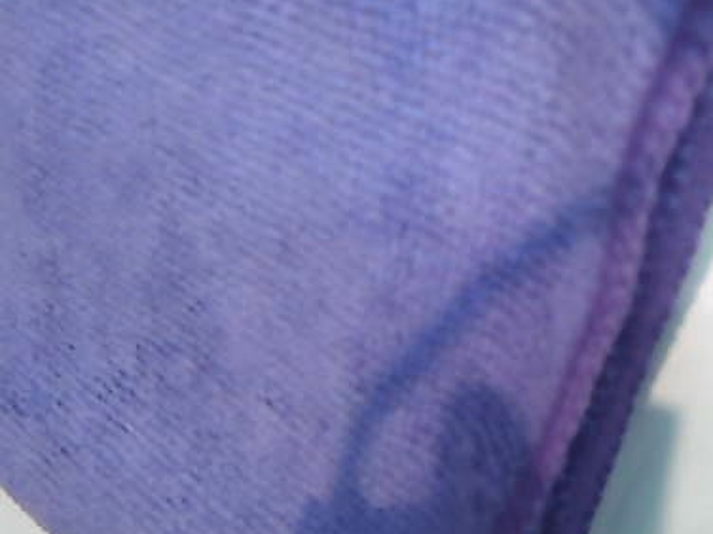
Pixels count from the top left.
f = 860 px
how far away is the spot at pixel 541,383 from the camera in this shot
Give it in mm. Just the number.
96

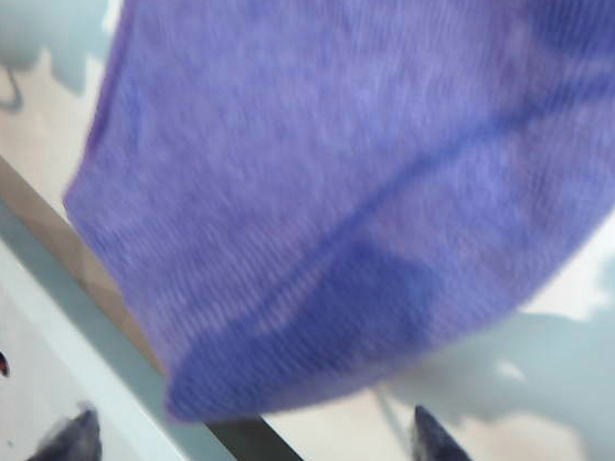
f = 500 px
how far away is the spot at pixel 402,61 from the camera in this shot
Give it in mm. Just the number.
124

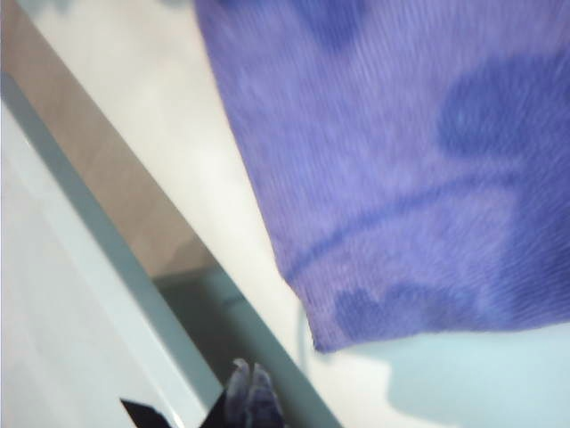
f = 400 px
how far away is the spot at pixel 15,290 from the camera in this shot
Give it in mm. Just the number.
303

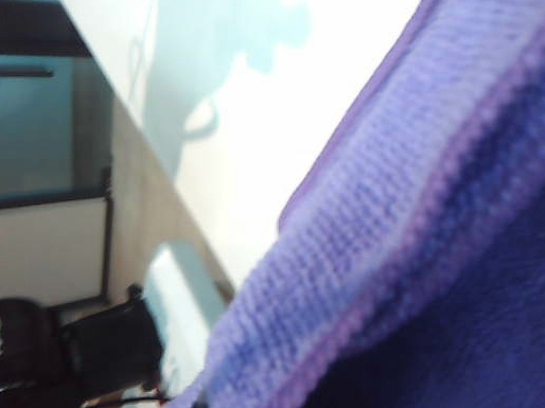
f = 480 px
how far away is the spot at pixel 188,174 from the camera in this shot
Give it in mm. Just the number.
304

